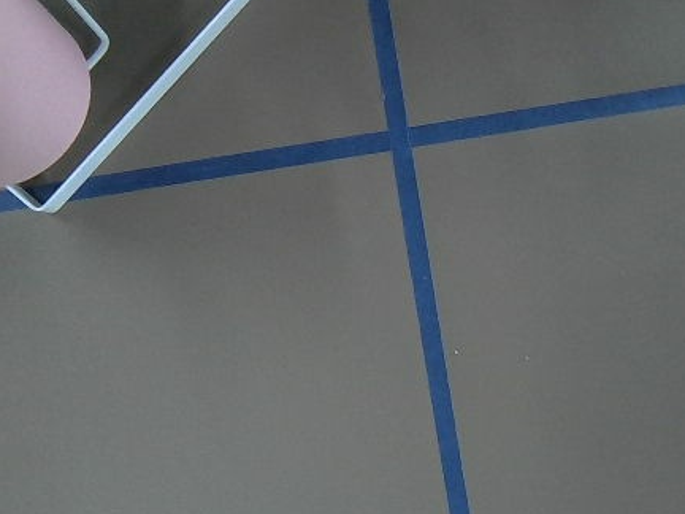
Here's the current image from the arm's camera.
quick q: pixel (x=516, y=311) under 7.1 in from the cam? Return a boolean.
false
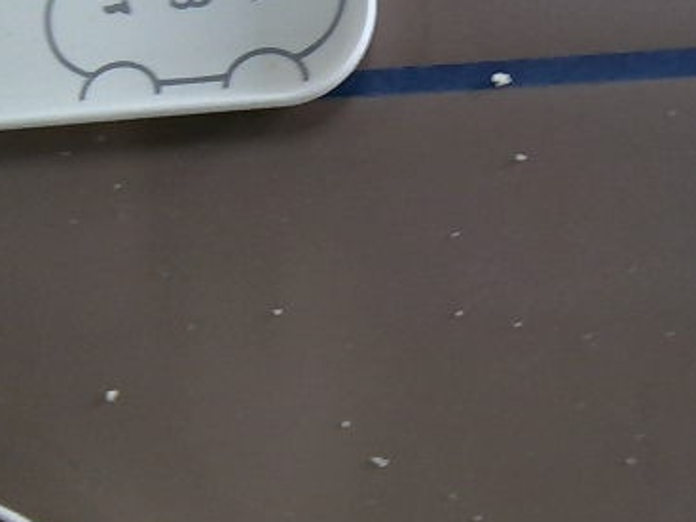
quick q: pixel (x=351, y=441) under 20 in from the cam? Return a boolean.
true
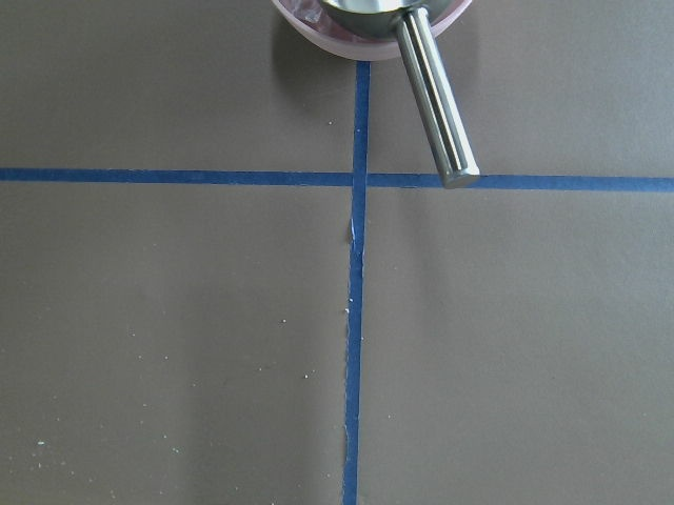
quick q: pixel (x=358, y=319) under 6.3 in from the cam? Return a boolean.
false
